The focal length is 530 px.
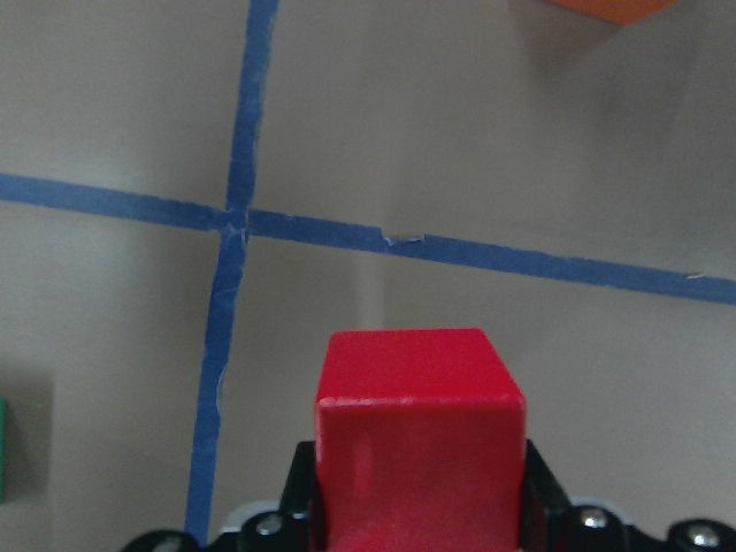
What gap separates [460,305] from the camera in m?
0.208

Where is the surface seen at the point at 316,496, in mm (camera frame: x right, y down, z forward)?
(-13, 53, 129)

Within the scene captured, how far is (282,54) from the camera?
0.187 m

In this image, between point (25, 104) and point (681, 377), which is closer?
point (25, 104)

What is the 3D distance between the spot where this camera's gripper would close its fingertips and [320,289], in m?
0.076

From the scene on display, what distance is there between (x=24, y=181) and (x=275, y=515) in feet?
0.507

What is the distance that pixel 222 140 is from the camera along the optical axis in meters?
0.192

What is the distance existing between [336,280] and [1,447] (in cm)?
14.8

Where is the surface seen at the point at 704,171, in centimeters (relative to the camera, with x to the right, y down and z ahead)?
(12.7, -4.1, 20.3)

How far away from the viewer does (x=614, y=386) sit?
0.718 feet

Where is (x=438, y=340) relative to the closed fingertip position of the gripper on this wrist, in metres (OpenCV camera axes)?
(0.008, -0.039, 0.000)

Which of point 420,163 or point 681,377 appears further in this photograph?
point 681,377

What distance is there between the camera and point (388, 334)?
0.546 ft

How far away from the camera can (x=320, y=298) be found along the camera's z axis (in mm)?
205

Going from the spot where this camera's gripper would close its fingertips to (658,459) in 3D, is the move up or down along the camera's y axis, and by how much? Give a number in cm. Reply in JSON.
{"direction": "down", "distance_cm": 2.0}

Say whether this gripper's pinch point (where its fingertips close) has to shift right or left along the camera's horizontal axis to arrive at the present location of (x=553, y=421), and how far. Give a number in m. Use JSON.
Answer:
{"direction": "right", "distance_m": 0.063}

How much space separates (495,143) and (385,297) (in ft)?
0.231

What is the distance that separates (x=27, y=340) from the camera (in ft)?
0.664

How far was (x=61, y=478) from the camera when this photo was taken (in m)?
0.214

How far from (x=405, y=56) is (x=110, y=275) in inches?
5.30

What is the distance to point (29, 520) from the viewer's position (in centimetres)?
21.7

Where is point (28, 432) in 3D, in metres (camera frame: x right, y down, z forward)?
(-0.135, 0.061, 0.210)

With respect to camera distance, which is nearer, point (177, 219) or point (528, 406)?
point (177, 219)

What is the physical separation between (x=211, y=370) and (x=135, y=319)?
0.114ft

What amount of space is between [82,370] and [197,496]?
0.224 feet
